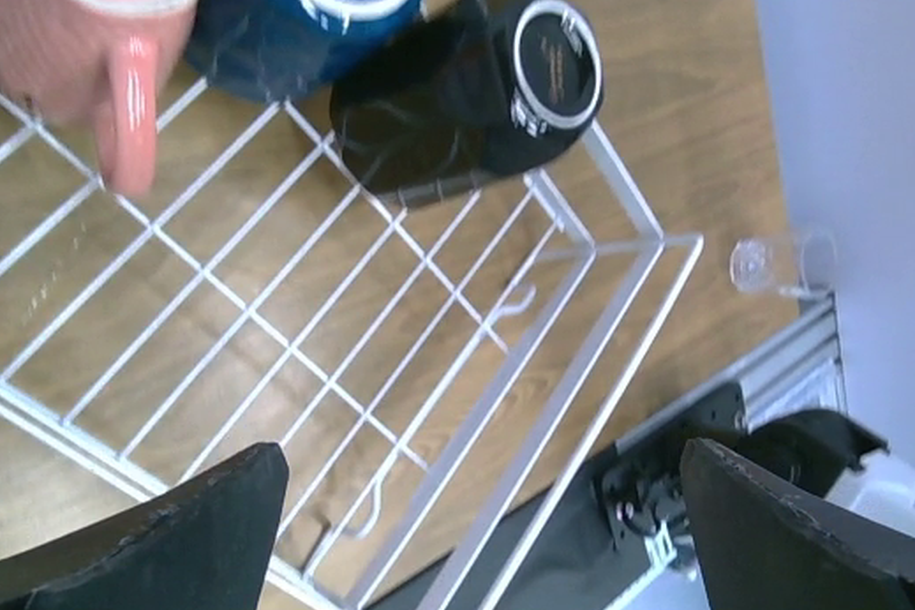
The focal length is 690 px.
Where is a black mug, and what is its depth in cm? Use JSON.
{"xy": [448, 108], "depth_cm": 27.3}
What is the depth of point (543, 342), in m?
0.484
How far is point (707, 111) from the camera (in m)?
0.594
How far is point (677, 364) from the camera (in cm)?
58.0
